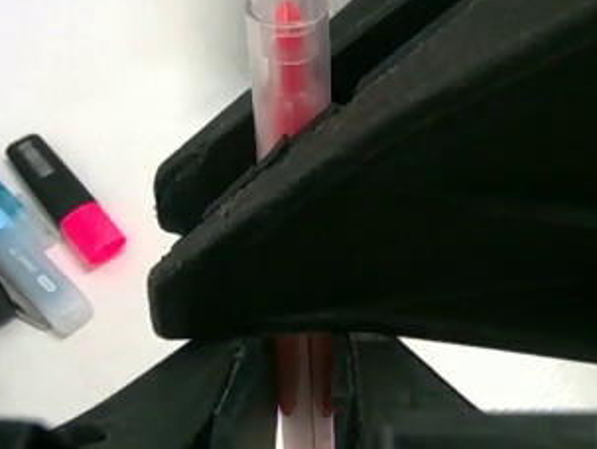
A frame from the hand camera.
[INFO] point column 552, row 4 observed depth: 7 centimeters
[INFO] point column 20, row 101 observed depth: 52 centimeters
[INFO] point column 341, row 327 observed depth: 11 centimeters
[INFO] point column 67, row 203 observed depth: 46 centimeters
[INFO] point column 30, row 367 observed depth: 42 centimeters
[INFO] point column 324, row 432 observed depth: 13 centimeters
